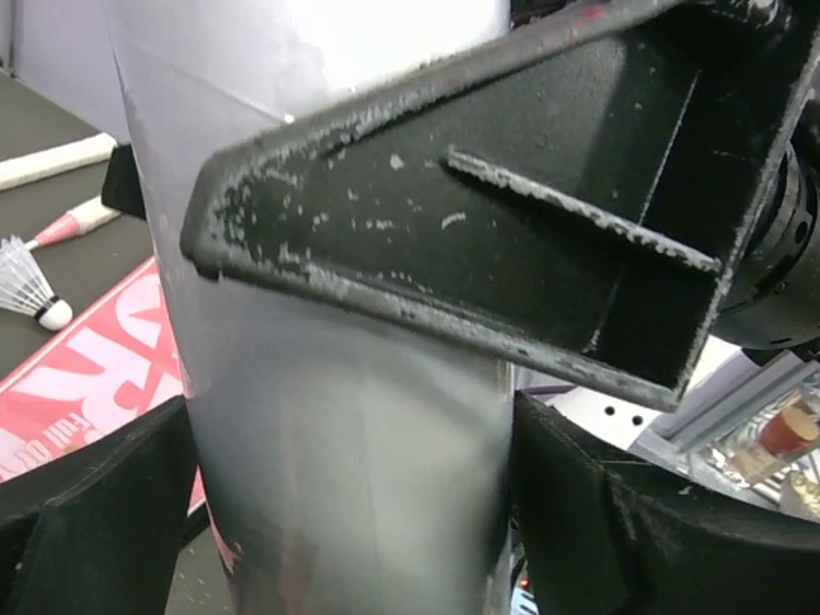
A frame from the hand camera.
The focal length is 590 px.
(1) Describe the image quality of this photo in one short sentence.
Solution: The photo is somewhat soft and grainy, with bright glare near the top.
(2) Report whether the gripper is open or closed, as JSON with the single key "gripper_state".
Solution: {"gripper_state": "open"}
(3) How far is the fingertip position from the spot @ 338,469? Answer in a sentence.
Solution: That's about 5.1 centimeters.
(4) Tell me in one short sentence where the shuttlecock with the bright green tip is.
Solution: The shuttlecock is at the left edge of the photo, but its tip is white, not green.
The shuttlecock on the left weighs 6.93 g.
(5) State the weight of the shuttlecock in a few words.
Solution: 6.93 g
